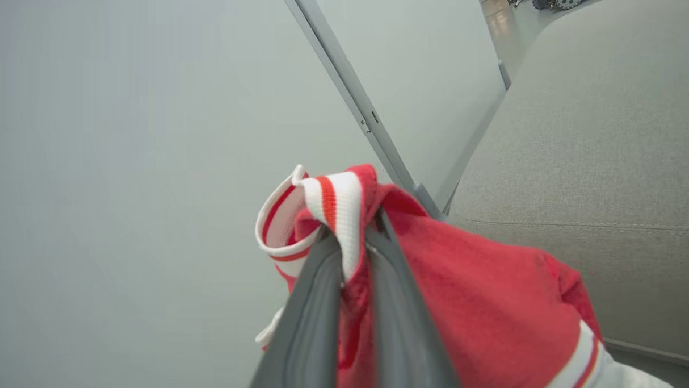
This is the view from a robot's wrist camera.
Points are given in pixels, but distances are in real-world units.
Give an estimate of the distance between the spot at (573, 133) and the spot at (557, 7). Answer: 272.2cm
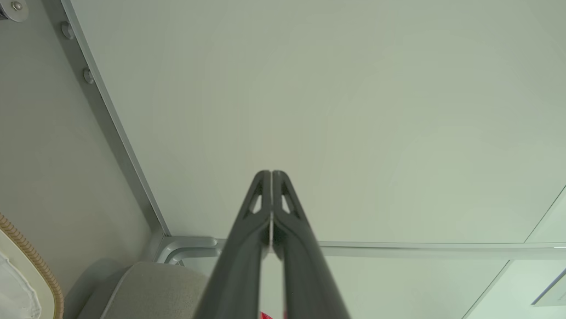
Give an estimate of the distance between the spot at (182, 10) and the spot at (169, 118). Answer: 24.0cm
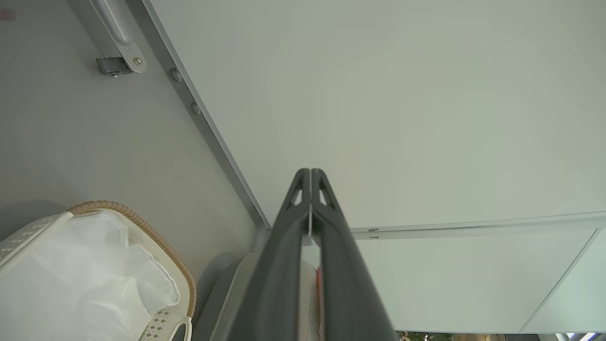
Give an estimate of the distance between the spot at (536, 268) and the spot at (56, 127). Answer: 145.5cm
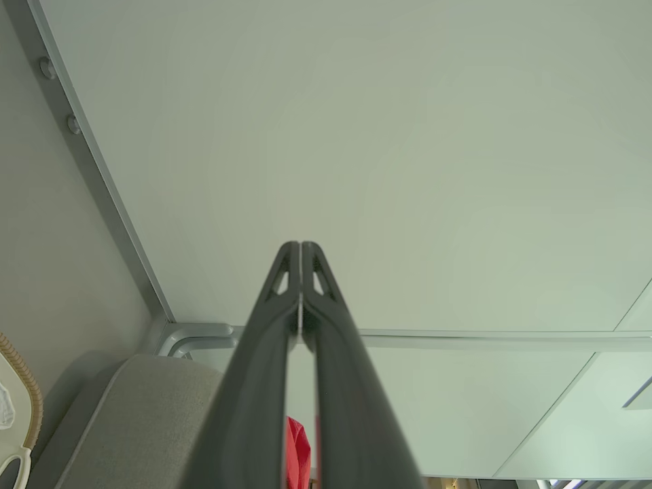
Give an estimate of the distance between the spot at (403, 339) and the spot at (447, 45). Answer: 67.5cm
